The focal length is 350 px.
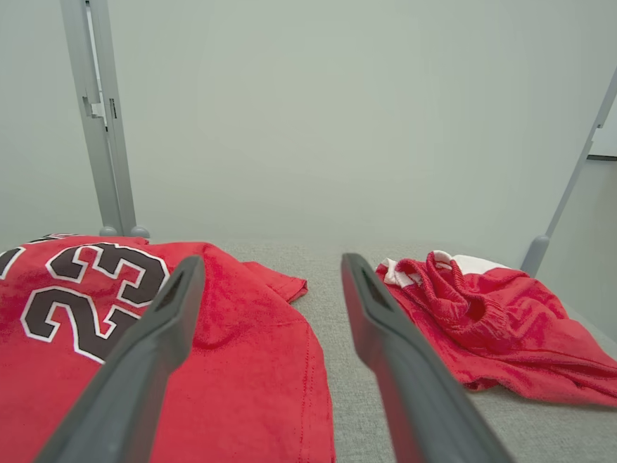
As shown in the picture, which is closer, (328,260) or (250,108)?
(328,260)

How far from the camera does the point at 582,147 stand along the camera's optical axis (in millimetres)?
822

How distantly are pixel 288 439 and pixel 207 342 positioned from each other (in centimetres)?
8.9

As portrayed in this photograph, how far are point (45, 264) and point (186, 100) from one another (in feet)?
1.65

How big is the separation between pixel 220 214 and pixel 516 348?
1.929ft

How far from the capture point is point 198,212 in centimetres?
72.8

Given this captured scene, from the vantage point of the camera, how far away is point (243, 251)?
414 mm

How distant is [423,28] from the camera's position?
65.7 cm

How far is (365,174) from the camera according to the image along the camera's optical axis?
0.76m

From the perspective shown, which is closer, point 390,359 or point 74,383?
point 390,359

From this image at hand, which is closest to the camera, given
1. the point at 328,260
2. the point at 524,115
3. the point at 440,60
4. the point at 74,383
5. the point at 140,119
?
the point at 74,383

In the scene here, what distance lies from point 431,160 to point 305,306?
1.835 ft

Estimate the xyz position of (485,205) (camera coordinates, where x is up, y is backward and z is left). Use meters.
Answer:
(0.058, -0.846, -0.397)

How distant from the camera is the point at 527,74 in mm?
730

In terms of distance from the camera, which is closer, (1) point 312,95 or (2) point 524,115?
(1) point 312,95

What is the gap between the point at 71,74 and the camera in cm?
57.3

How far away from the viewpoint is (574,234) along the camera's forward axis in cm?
205.5

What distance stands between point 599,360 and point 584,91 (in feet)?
2.32

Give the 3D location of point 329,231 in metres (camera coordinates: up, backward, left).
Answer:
(-0.001, -0.804, -0.046)

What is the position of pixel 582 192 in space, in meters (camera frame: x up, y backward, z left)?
(0.292, -2.854, -2.047)

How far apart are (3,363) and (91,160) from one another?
0.55 metres

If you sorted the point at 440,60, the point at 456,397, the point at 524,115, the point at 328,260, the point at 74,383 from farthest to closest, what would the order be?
1. the point at 524,115
2. the point at 440,60
3. the point at 328,260
4. the point at 74,383
5. the point at 456,397

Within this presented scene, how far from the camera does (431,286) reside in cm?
32.2
